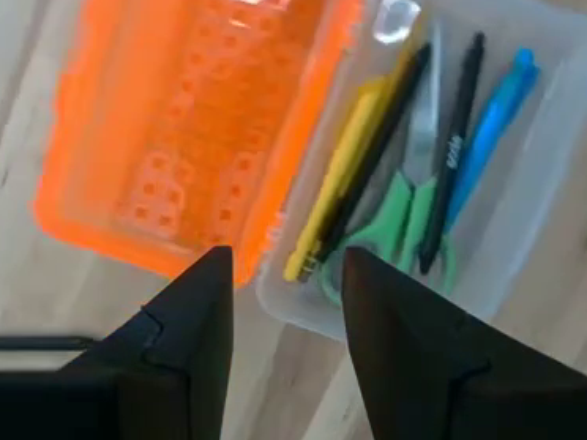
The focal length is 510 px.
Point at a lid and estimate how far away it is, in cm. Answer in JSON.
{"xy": [221, 8], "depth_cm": 31.0}
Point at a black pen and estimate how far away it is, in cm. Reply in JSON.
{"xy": [453, 149], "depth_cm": 28.9}
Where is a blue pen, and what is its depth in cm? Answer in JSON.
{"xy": [513, 92], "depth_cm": 29.2}
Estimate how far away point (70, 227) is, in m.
0.30
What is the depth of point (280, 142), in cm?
31.8
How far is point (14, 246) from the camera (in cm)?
34.7
